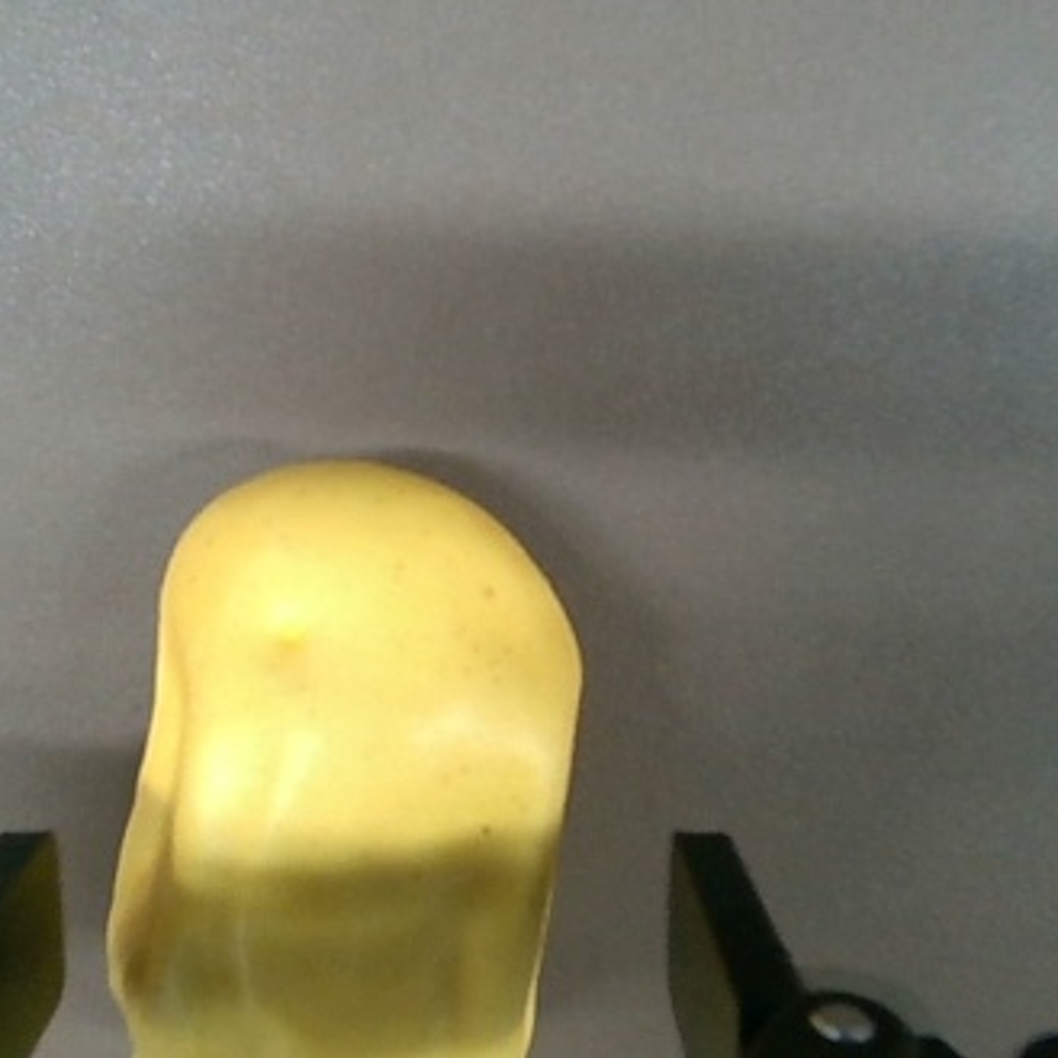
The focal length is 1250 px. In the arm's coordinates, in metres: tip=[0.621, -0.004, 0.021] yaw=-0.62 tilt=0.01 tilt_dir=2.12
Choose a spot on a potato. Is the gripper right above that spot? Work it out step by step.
Potato: pixel (345, 824)
Going straight down, the gripper lands at: (365, 931)
Offset right in the image ≈ 0.000 m
Offset up in the image ≈ 0.024 m
Image right, in the arm's axes = (cos(yaw), sin(yaw)) = (cos(-0.62), sin(-0.62)) = (0.814, -0.581)
Image up, in the arm's axes = (-sin(yaw), cos(yaw)) = (0.581, 0.814)
Move = offset right * image right + offset up * image up = 0.000 * (0.814, -0.581) + 0.024 * (0.581, 0.814) = (0.014, 0.020) m
Goal = tip + move = (0.621, -0.004) + (0.014, 0.020) = (0.635, 0.016) m
Distance to move = sqrt(0.014^2 + 0.020^2) = 0.024 m
Lined up (within 0.02 m)? 0.024 >= 0.02, so no
